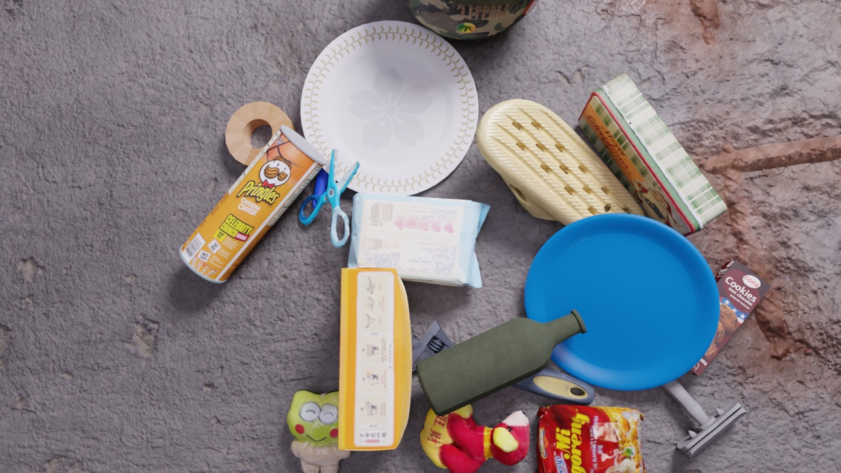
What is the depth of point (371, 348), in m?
0.675
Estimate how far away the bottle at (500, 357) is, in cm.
73.1
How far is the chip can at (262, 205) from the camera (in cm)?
79.7
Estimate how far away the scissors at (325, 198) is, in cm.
80.4
